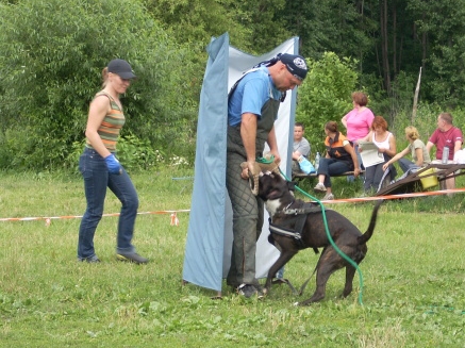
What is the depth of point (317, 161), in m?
15.262
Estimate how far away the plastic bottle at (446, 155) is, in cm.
1371.9
